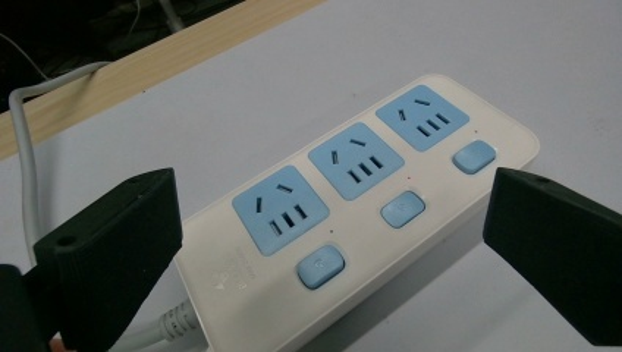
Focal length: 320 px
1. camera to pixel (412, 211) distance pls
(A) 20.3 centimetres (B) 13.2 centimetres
B
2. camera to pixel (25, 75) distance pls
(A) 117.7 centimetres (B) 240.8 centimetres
A
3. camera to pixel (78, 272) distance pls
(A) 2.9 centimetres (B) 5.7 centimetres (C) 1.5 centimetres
B
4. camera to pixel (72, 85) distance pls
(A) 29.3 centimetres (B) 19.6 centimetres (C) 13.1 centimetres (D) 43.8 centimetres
A
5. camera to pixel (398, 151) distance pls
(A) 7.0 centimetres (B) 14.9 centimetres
B
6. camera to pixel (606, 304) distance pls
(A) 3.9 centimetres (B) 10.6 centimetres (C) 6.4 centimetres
C
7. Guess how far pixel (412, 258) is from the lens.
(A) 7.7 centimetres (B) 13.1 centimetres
B
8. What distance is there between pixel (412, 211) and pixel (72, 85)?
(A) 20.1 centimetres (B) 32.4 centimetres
B
